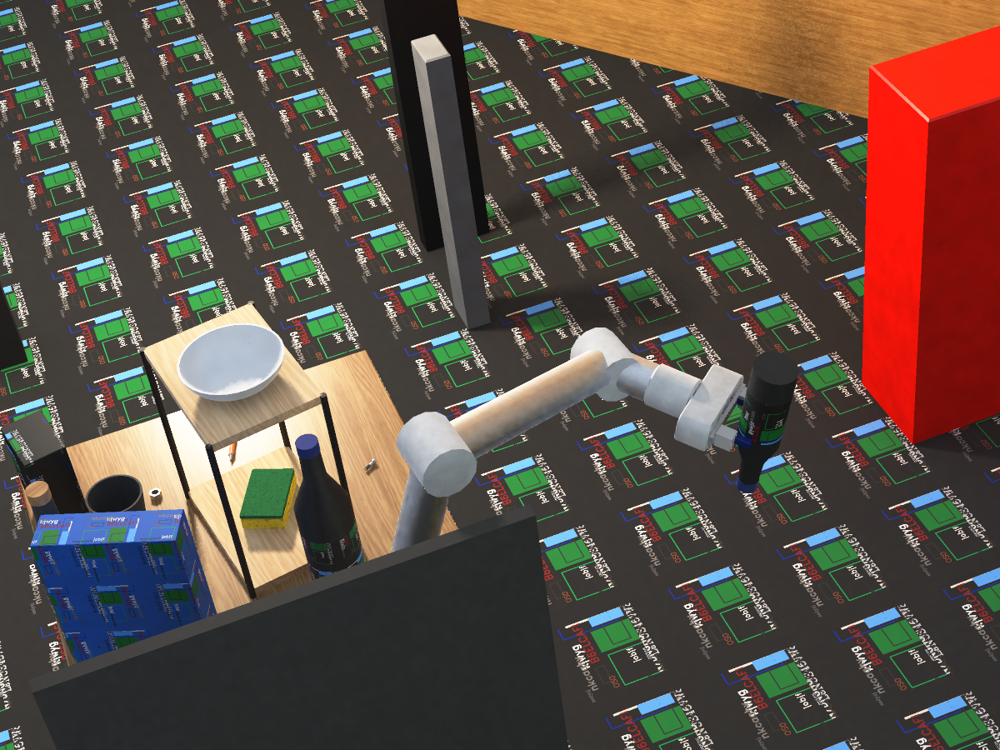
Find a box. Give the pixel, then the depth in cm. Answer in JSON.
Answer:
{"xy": [44, 461], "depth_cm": 262.0}

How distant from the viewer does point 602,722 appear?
3.446 metres

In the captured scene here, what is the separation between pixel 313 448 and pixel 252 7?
3475mm

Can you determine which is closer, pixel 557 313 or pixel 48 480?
pixel 48 480

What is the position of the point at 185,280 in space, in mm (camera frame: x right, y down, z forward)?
(-782, -235, 4611)

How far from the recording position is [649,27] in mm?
5040

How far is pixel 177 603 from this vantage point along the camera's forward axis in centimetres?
237.2

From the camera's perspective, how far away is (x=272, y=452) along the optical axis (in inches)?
110.50

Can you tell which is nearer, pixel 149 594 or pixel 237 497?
pixel 149 594

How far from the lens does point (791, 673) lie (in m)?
3.483

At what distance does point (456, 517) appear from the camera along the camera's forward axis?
12.760 feet

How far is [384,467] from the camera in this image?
9.102 feet

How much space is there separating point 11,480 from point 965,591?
2.068 metres

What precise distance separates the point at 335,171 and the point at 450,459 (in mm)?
2799

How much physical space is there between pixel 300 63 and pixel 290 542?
2909 millimetres

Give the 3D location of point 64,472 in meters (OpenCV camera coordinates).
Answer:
(-0.622, 0.139, 2.649)

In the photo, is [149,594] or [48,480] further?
[48,480]

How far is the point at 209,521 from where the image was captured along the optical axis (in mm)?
2710

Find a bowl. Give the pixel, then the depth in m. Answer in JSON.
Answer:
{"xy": [231, 362], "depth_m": 2.532}
